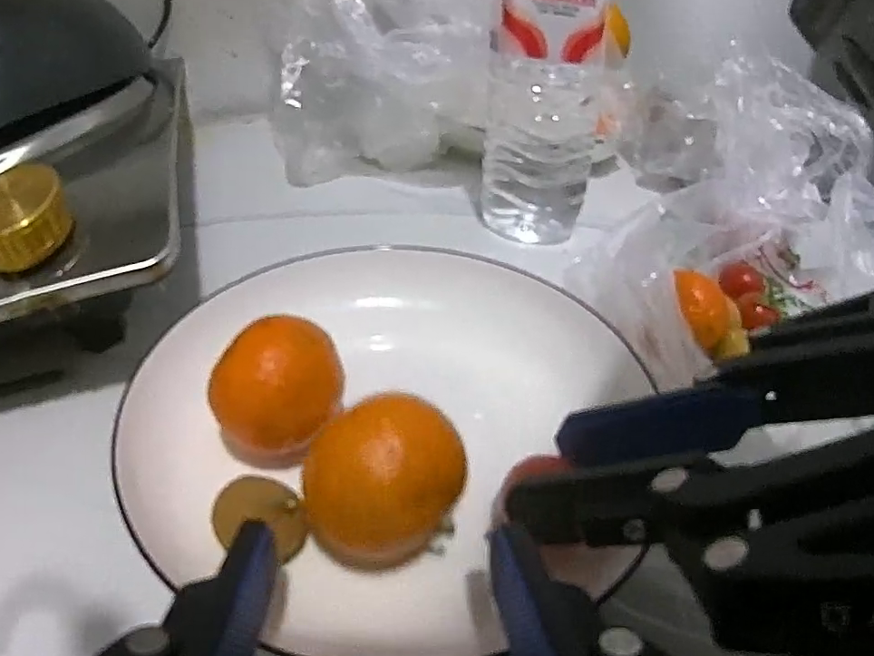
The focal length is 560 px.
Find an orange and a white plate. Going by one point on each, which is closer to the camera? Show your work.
Orange: at (383, 473), depth ≈ 12.7 cm
White plate: at (490, 342), depth ≈ 21.9 cm
Compare the depths: 12.7 < 21.9
Answer: orange
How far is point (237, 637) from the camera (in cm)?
8.5
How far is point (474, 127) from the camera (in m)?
0.345
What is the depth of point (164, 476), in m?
0.159
